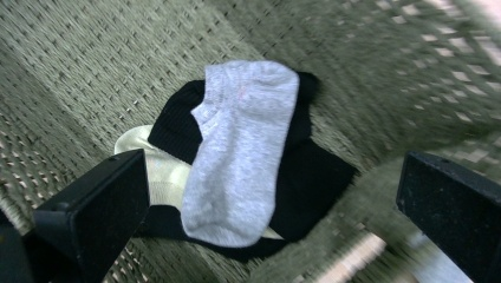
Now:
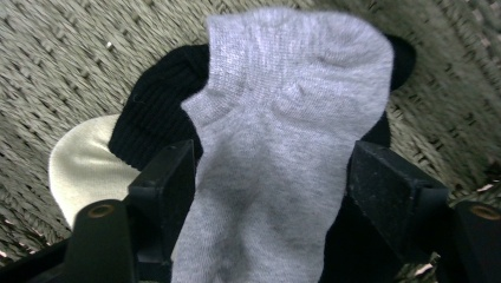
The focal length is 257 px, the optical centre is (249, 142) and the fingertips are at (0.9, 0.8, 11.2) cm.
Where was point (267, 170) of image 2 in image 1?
[238, 144]
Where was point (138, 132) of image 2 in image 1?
[166, 130]
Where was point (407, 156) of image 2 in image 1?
[331, 144]
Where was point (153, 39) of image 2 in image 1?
[176, 82]
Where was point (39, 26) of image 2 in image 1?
[114, 78]
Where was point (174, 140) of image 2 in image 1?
[186, 135]
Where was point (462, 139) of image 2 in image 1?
[363, 132]
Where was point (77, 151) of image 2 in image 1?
[129, 143]
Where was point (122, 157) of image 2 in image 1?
[155, 144]
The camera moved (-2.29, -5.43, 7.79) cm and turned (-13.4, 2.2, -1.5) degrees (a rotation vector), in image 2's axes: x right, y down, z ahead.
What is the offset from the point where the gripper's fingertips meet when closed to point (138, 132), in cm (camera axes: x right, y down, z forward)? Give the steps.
In image 1: (166, 130)
Lens distortion: small
With the camera's turn undone = (166, 130) rotated by (13.4, -2.2, 1.5) degrees = (152, 65)
Disparity in y = 65 - 132 = -67 px
Pixels from centre = 65 - 142 = -77 px
Depth = (focal length * move down - pixels from centre * move ahead) / disparity = (257 * (-5.43) - (-77) * 7.79) / (-67) = (-1395.51 - (-599.83)) / (-67) = -795.68 / (-67) = 11.9 cm
Right of the camera = (x - centre x) * depth / focal length = (138 - 249) * 11.9 / 257 = -5.1 cm
Down from the camera = (y - centre y) * depth / focal length = (132 - 142) * 11.9 / 257 = -0.5 cm
From the fingertips = (right, down, depth) - fingertips = (-5.1, -0.5, 11.9) - (0.9, 0.8, 11.2) = (-6.0, -1.3, 0.7) cm
If I closed now, would that point be between the fingertips? no
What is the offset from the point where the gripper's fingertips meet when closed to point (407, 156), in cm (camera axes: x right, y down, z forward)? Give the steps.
In image 1: (331, 144)
Lens distortion: small
With the camera's turn undone = (331, 144) rotated by (13.4, -2.2, 1.5) degrees = (323, 85)
Disparity in x = 323 - 407 = -84 px
Pixels from centre = 323 - 249 = 74 px
Depth = (focal length * move right - pixels from centre * move ahead) / disparity = (257 * (-2.29) - 74 * 7.79) / (-84) = (-588.53 - 576.46) / (-84) = -1164.99 / (-84) = 13.9 cm
Right of the camera = (x - centre x) * depth / focal length = (407 - 249) * 13.9 / 257 = 8.5 cm
Down from the camera = (y - centre y) * depth / focal length = (156 - 142) * 13.9 / 257 = 0.8 cm
From the fingertips = (right, down, depth) - fingertips = (8.5, 0.8, 13.9) - (0.9, 0.8, 11.2) = (7.6, 0.0, 2.7) cm
If I closed now, would that point be between the fingertips? no
